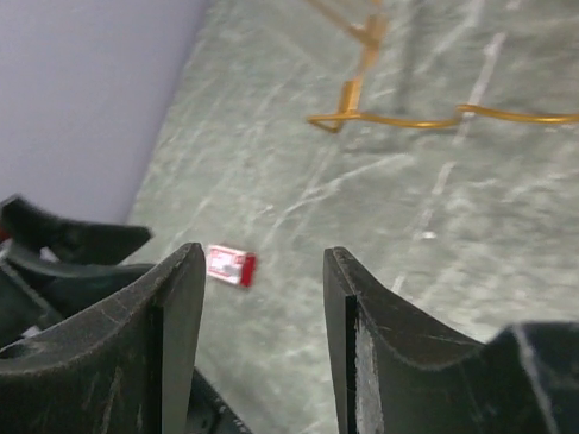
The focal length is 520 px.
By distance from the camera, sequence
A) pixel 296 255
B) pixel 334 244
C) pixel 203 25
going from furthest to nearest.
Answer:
pixel 203 25
pixel 296 255
pixel 334 244

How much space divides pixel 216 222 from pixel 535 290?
38.7 cm

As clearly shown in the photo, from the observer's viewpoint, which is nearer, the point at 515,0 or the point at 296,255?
the point at 515,0

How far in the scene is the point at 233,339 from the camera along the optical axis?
0.575m

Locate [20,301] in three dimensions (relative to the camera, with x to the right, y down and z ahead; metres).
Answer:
(-0.182, 0.057, 0.348)

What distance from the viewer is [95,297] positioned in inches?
14.21

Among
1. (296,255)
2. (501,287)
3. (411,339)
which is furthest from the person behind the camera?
(296,255)

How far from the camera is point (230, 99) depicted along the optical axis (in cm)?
67.9

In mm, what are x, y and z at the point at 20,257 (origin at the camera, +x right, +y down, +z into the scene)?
(-173, 26, 330)

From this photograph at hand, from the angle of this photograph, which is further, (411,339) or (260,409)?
(260,409)

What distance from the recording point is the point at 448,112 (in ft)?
1.425

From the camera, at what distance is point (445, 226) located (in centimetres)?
41.6

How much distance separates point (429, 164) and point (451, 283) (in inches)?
4.04

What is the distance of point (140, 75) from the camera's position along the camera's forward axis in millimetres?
771

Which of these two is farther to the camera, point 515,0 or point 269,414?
point 269,414

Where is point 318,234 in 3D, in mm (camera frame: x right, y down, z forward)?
(28, 17, 514)

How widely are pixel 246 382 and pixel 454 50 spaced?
0.383 m

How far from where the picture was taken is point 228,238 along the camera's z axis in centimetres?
61.7

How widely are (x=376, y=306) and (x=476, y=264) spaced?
32.2 centimetres

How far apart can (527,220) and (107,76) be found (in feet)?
2.002

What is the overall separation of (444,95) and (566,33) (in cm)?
10.2

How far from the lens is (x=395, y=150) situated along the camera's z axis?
46.7cm

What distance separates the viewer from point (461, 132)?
422 mm
